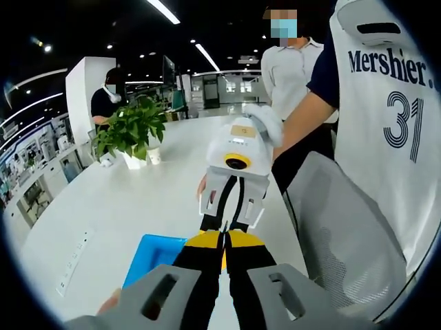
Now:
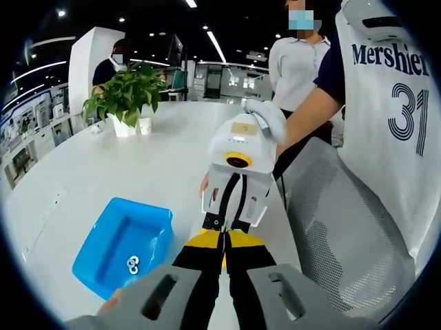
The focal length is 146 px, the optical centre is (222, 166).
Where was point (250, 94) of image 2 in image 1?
[249, 98]
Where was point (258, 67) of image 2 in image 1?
[252, 70]
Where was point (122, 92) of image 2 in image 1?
[128, 129]
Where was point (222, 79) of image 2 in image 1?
[219, 87]
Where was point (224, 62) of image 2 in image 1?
[218, 71]
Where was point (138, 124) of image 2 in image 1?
[148, 155]
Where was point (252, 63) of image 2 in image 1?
[245, 67]
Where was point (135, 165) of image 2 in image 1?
[153, 198]
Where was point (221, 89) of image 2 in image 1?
[220, 98]
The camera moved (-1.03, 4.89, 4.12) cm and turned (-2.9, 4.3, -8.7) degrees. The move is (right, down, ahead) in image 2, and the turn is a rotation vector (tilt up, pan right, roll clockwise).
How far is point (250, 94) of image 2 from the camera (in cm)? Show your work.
Same point in image 1: (249, 98)
Lens distortion: too large to triangulate
Depth ≈ 531.5 cm
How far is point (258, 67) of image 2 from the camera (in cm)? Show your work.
Same point in image 1: (252, 70)
Lens distortion: too large to triangulate
Depth ≈ 475.3 cm
